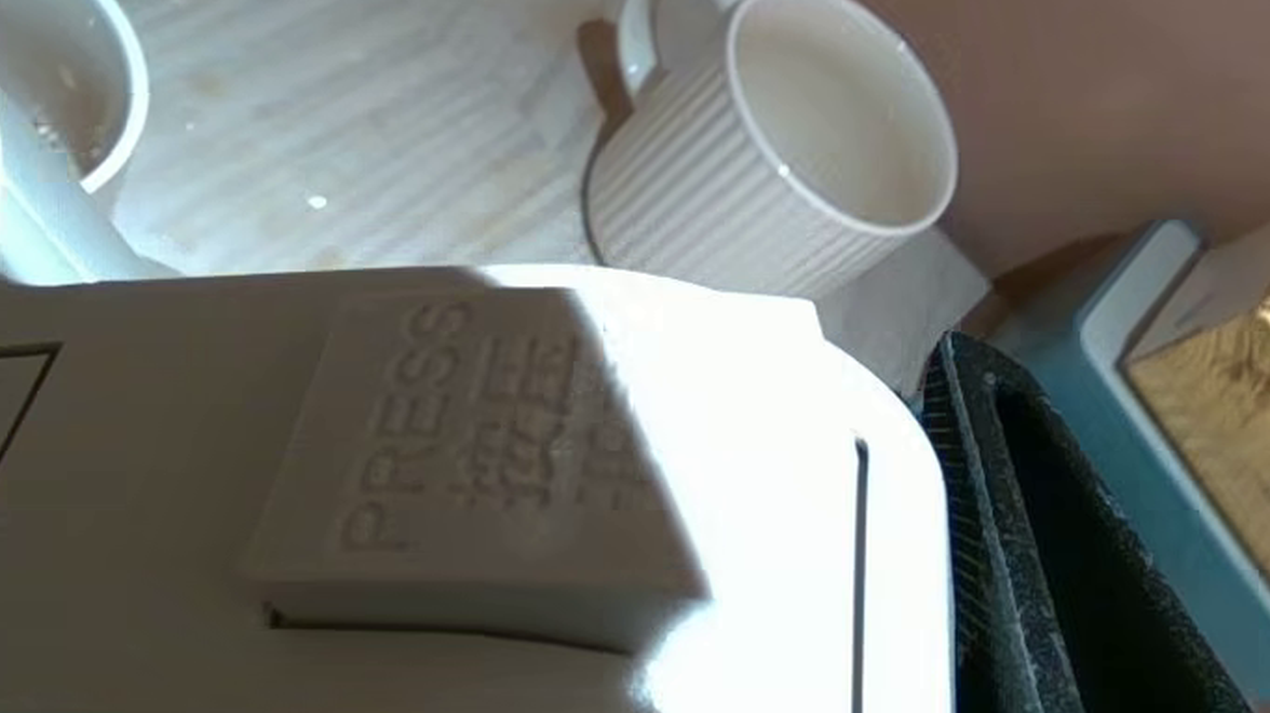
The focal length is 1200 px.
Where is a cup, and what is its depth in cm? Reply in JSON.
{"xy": [775, 166], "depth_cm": 35.2}
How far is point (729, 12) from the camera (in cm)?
36.4
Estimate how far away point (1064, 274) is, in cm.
54.2
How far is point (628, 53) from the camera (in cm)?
41.7
